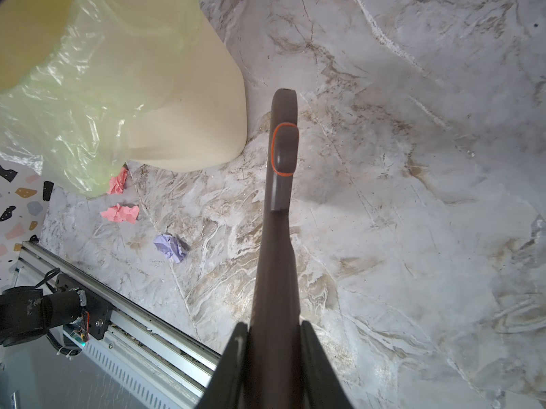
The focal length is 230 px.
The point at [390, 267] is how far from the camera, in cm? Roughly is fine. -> Somewhere near 30 cm.
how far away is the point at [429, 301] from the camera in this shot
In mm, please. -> Approximately 280 mm.
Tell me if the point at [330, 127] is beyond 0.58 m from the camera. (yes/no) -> No.
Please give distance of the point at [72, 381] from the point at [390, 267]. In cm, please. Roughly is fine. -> It comes to 68 cm.
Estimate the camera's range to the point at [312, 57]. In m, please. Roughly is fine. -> Around 0.38 m.
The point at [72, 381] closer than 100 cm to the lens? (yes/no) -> Yes.
